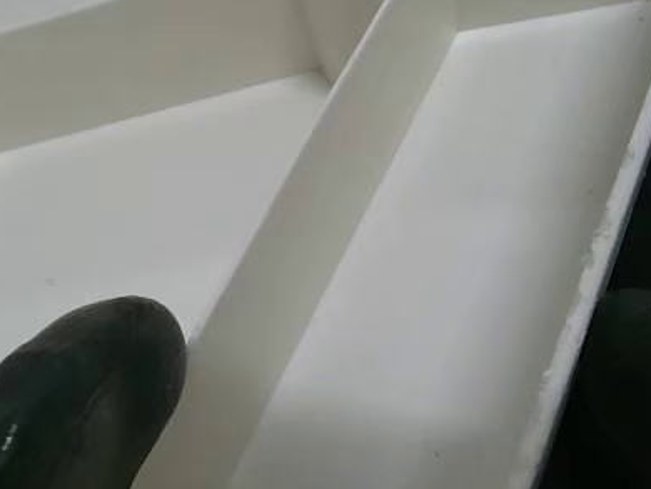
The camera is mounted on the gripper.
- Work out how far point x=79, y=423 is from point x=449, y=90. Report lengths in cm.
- Around 12.2 centimeters.
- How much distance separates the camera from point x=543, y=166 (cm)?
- Around 13.9 centimeters.
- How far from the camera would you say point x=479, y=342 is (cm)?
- Around 12.0 centimeters.
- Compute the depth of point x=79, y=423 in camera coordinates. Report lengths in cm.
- Around 6.5 centimeters.
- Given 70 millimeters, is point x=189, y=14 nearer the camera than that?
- No.
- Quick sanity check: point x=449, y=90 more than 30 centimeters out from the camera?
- No.
